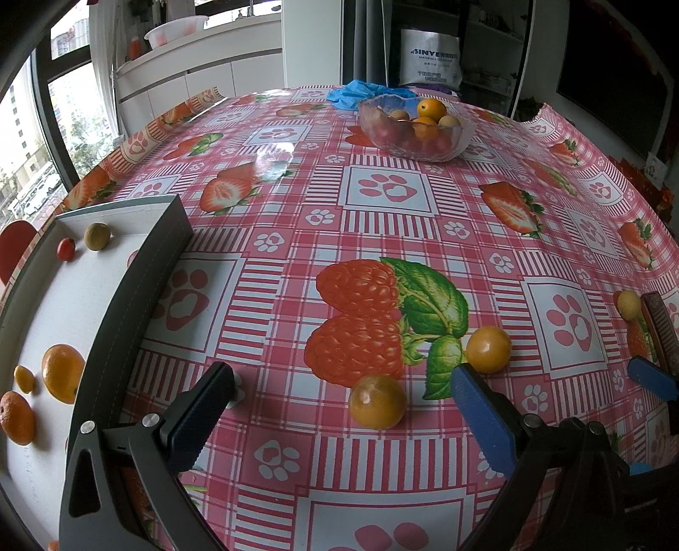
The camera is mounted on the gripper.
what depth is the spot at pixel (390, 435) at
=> 9.8 centimeters
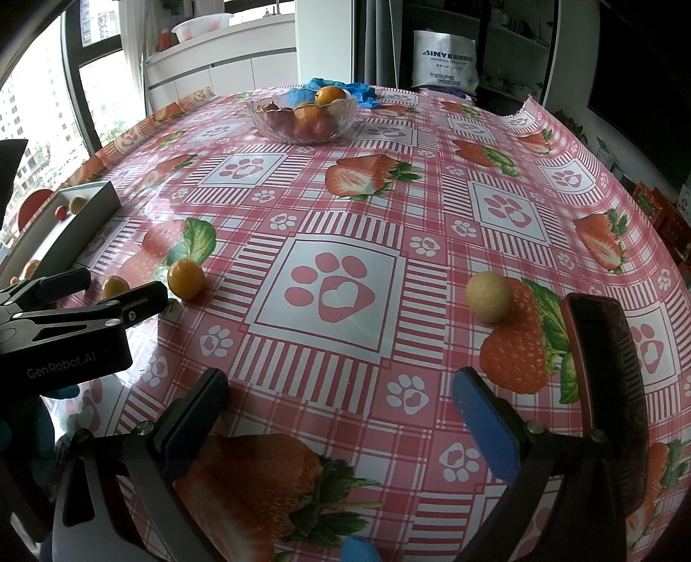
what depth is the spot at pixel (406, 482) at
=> 8.6 centimeters
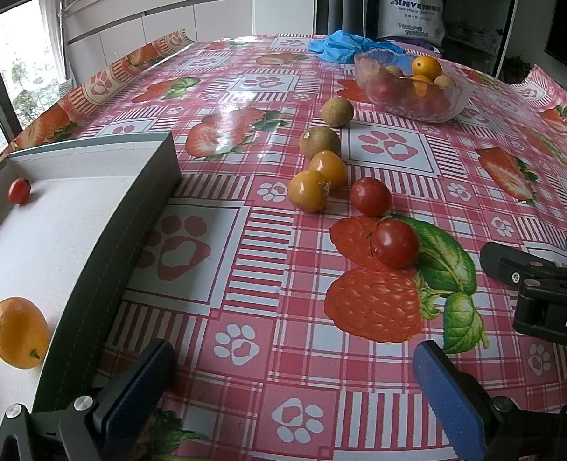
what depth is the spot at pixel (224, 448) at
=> 8.4 centimeters
